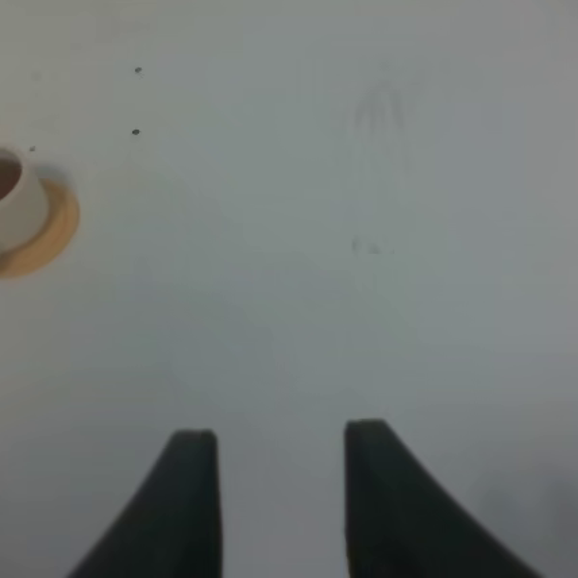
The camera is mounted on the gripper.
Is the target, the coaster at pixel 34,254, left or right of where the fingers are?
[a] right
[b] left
[b] left
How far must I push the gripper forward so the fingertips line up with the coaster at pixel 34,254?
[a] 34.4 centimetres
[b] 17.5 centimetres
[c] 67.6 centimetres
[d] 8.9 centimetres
[a] 34.4 centimetres
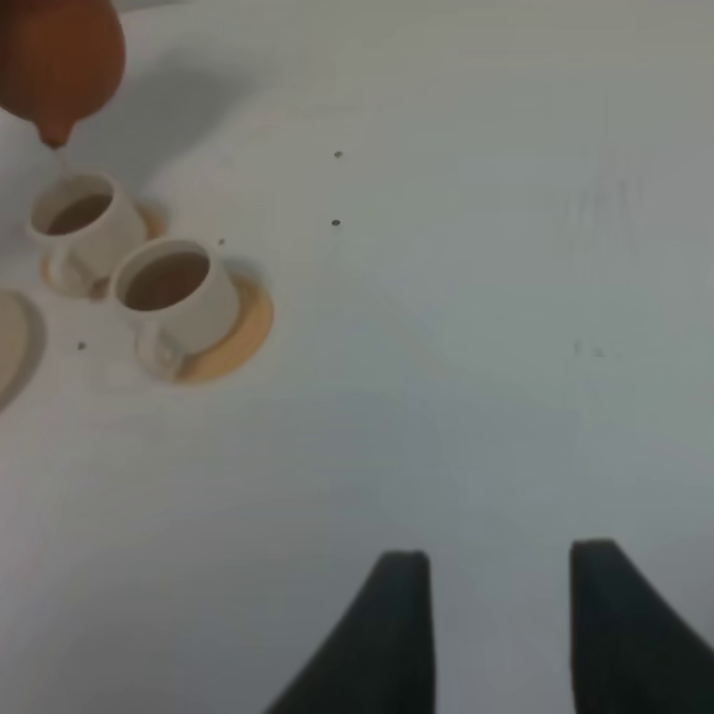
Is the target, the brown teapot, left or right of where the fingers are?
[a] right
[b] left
[b] left
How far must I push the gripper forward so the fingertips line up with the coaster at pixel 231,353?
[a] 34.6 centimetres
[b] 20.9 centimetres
[a] 34.6 centimetres
